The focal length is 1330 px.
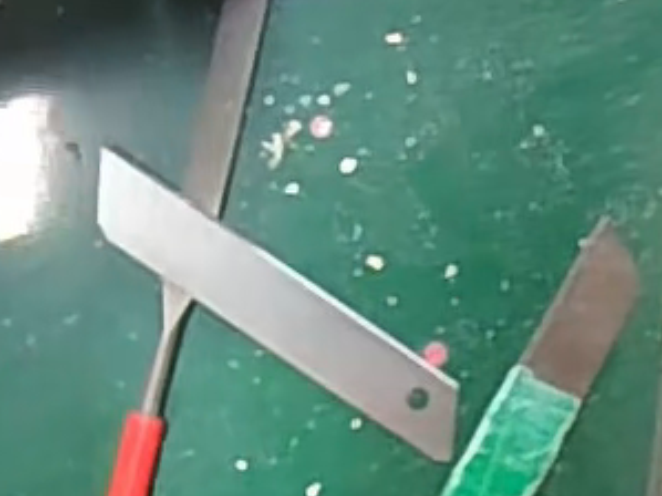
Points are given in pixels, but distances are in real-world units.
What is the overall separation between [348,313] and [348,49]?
60mm

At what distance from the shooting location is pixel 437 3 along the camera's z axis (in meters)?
0.308

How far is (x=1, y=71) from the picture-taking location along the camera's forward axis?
30.4 centimetres

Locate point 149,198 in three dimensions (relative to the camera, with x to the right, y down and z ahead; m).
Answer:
(-0.041, -0.011, 0.302)

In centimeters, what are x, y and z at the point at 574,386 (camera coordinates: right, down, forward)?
(5.7, 3.3, 31.4)

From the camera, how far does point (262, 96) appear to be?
305 mm

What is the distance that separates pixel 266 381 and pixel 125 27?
0.087 metres

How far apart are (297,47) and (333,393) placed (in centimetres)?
8.0

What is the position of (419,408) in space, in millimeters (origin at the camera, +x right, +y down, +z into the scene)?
(21, 38, 312)

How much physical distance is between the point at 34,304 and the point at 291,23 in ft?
0.286

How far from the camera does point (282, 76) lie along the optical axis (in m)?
0.305

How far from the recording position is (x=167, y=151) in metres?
0.303

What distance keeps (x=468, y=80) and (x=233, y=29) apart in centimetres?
5.5

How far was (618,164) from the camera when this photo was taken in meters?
0.313

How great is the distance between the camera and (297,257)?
0.308 m

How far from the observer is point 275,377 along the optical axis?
0.310 metres

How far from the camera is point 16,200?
30.3 cm

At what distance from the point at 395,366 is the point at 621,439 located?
0.057 m
